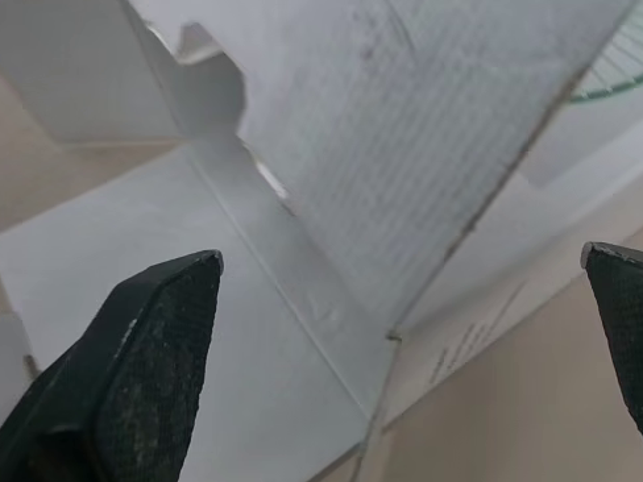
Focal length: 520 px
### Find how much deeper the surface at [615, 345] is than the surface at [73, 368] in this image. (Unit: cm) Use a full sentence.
Relative to the camera, the surface at [615, 345] is deeper than the surface at [73, 368] by 2.4 cm.

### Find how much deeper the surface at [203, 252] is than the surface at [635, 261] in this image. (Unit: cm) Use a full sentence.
Relative to the camera, the surface at [203, 252] is deeper than the surface at [635, 261] by 2.0 cm.

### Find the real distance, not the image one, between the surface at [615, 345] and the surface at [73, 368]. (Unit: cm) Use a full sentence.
Measured point to point, the surface at [615, 345] and the surface at [73, 368] are 8.4 cm apart.

